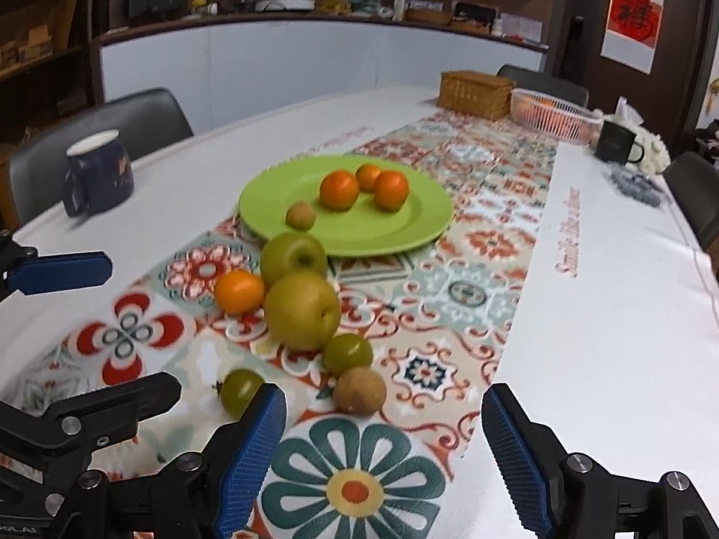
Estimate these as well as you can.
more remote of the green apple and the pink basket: pink basket
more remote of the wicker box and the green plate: wicker box
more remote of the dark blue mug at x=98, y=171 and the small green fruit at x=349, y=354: dark blue mug
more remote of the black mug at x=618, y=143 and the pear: black mug
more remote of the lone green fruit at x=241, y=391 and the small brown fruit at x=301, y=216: small brown fruit
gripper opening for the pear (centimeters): 4.8
